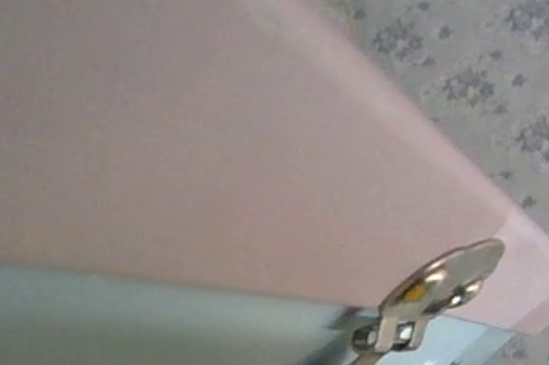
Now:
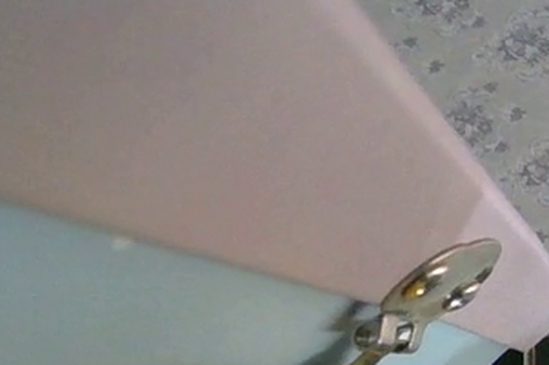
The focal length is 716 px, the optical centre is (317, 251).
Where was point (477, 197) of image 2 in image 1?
moved
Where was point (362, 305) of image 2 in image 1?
moved
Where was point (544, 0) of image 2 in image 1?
out of view
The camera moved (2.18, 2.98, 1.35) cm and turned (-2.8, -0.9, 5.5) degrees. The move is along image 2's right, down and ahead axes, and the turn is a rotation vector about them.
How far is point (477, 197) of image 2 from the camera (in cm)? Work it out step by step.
Same point in image 1: it moved, so can't triangulate
Depth ≈ 7.4 cm
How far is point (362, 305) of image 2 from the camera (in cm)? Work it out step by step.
Same point in image 1: it moved, so can't triangulate
Depth ≈ 7.4 cm
